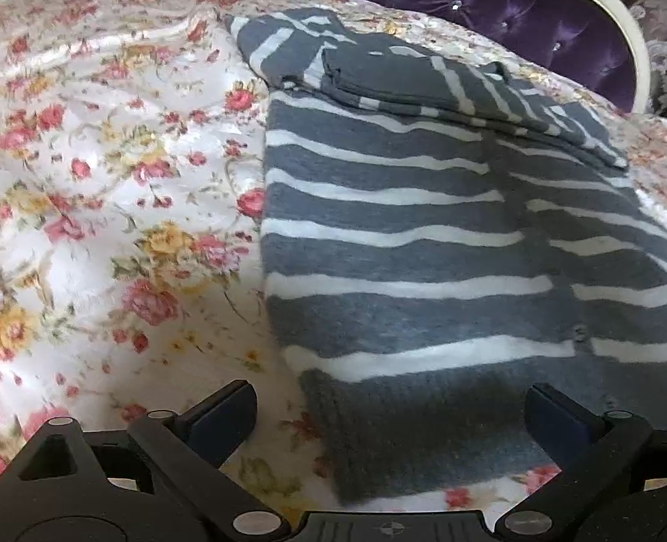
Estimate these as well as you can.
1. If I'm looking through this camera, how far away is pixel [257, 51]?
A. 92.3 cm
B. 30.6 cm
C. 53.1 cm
B
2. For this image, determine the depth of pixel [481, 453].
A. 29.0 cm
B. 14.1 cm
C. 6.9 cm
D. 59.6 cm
B
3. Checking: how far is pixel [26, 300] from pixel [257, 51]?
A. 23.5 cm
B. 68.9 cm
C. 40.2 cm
A
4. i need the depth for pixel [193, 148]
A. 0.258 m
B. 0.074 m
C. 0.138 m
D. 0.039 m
A
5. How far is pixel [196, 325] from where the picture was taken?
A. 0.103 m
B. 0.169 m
B
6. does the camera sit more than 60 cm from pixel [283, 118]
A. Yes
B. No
B
